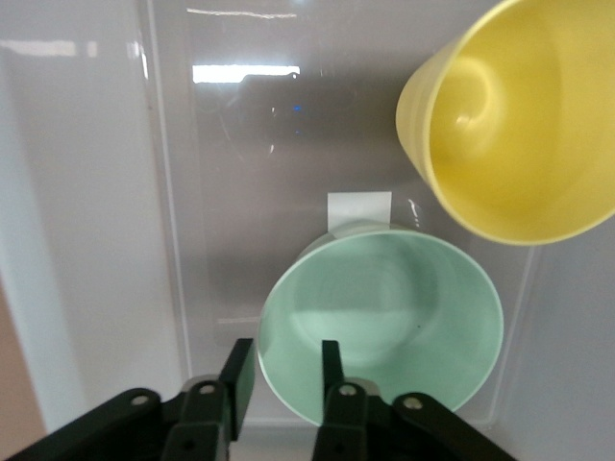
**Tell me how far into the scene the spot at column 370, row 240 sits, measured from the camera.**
21.5 cm.

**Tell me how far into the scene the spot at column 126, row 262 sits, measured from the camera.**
21.8 cm.

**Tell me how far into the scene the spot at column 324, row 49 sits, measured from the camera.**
18.2 cm.

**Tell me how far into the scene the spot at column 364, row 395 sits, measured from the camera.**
11.6 cm.

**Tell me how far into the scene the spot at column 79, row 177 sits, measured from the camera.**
20.0 cm.

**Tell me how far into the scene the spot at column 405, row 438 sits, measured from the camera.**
10.3 cm.

